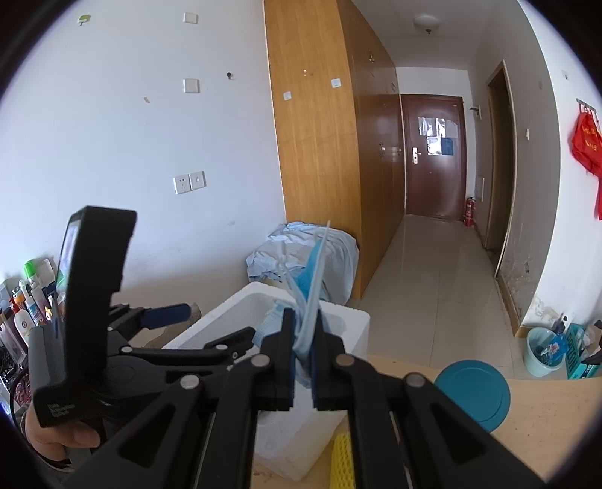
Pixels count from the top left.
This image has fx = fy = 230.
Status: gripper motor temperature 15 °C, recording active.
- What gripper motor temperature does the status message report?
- The status message reports a gripper motor temperature of 15 °C.
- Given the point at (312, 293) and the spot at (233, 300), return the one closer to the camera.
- the point at (312, 293)
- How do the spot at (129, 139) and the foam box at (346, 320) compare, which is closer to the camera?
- the foam box at (346, 320)
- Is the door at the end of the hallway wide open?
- No, it is closed.
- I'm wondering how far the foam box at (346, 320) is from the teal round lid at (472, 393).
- 149 mm
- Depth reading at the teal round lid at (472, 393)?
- 131 mm
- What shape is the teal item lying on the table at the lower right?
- Round and flat
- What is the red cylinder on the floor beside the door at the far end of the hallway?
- It is a fire extinguisher.
